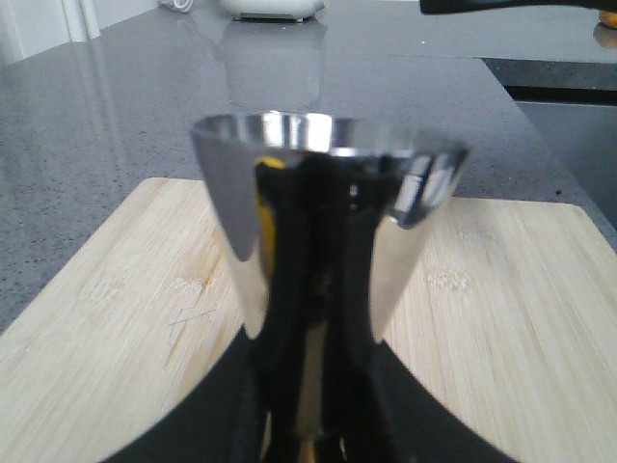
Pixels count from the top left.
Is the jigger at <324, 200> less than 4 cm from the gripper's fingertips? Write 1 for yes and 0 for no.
0
